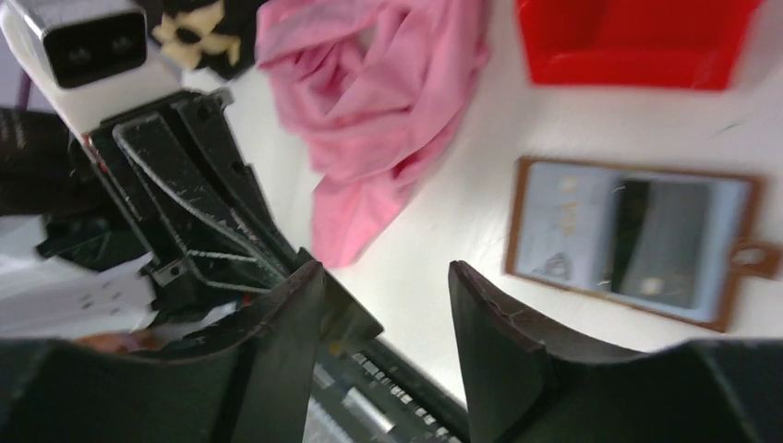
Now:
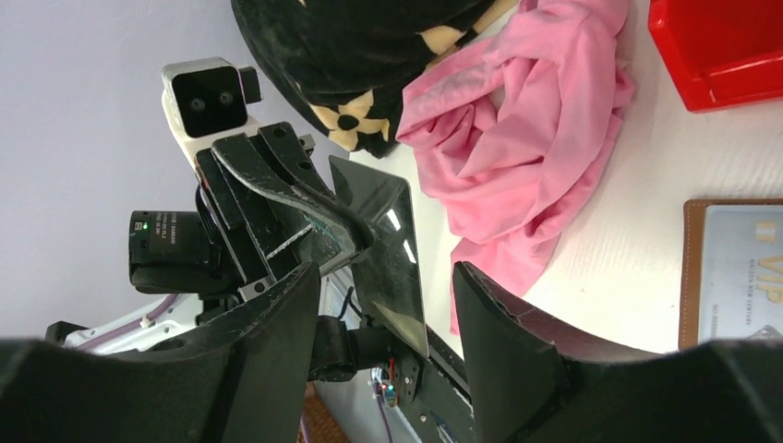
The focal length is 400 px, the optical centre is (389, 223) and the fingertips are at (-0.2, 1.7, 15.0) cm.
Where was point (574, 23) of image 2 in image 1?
out of view
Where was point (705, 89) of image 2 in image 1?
[548, 69]
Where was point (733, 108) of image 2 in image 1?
[565, 89]
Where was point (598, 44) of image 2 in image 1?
[466, 10]
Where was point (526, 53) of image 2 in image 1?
[402, 2]
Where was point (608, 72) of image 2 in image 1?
[471, 37]
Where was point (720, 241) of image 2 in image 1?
[538, 190]
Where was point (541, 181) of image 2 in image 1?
[409, 131]
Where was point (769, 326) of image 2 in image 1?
[562, 252]
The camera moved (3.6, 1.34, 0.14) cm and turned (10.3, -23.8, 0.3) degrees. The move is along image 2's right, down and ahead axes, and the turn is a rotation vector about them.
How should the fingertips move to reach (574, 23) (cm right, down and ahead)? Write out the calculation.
In image 1: out of view, so can't triangulate
Estimated depth: about 27.8 cm
Right of the camera: about 13.0 cm
Down from the camera: about -14.0 cm
Offset = (right, down, depth) - fingertips = (13.0, -14.0, 27.8) - (-0.2, 1.7, 15.0) = (13.2, -15.7, 12.8) cm
Between the fingers? no
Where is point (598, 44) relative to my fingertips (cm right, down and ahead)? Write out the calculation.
In image 1: (466, 10)
Lens distortion: small
Corrected for the turn = (466, 10) rotated by (-10.3, 23.8, -0.3) degrees = (649, 66)
Disparity in x = 649 - 598 = 51 px
Pixels from centre = 649 - 389 = 260 px
Depth = (focal length * move right - pixels from centre * move ahead) / disparity = (400 * 3.6 - 260 * 0.14) / 51 = (1440 - 36.4) / 51 = 1403.6 / 51 = 27.5 cm
Right of the camera: about 14.5 cm
Down from the camera: about -12.4 cm
Offset = (right, down, depth) - fingertips = (14.5, -12.4, 27.5) - (-0.2, 1.7, 15.0) = (14.7, -14.1, 12.5) cm
Between the fingers? no
